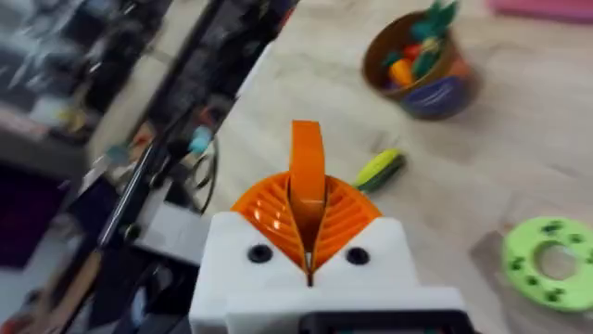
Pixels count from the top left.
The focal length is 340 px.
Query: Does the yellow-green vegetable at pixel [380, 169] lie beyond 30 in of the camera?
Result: No
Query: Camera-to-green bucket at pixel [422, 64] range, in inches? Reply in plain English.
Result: Roughly 17.5 in.
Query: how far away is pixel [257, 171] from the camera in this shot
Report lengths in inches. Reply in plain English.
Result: Looks like 30.2 in.
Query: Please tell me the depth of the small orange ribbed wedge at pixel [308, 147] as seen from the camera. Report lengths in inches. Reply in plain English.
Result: It's 7.3 in away.
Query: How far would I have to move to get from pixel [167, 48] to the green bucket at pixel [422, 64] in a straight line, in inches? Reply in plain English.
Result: I get 81.0 in.
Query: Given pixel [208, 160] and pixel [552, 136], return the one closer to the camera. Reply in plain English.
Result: Looks like pixel [552, 136].
